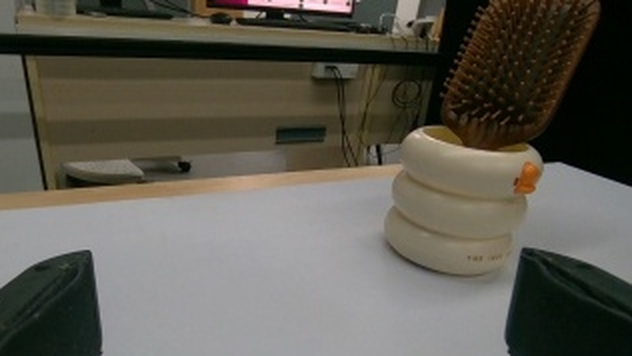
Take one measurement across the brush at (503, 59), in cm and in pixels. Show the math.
True span ~ 8.5 cm
Edges: (462, 41), (566, 88)
Apparent span = sqrt((566 - 462)**2 + (88 - 41)**2) = 114 px
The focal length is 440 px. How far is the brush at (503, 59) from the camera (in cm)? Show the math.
Depth = focal length * true span / apparent span = 440 * 8.5 / 114 = 32.8 cm
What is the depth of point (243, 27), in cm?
140.7
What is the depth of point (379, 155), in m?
1.828
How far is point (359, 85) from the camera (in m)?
1.637
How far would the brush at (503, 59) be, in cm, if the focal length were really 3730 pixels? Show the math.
Depth = focal length * true span / apparent span = 3730 * 8.5 / 114 = 278.1 cm
